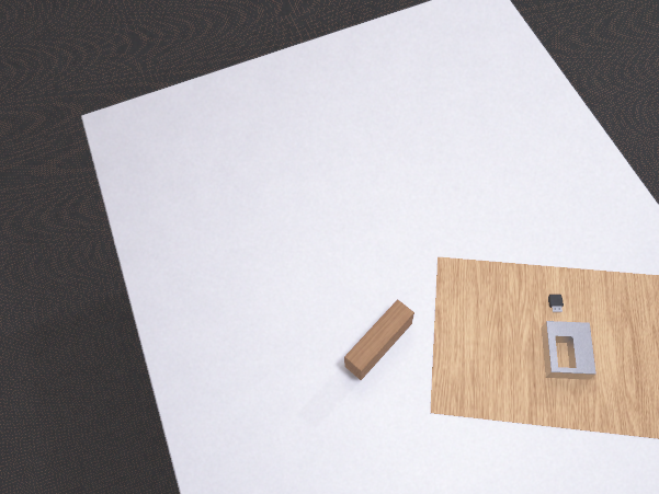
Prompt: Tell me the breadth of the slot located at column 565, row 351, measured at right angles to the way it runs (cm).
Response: 2.5

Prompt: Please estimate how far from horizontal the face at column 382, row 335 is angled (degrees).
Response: 1

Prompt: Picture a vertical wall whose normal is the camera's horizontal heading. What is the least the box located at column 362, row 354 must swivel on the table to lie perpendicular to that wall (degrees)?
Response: 47

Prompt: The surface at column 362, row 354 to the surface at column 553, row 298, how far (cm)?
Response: 30.9

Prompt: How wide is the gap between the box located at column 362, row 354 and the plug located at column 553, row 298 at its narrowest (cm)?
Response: 20.9

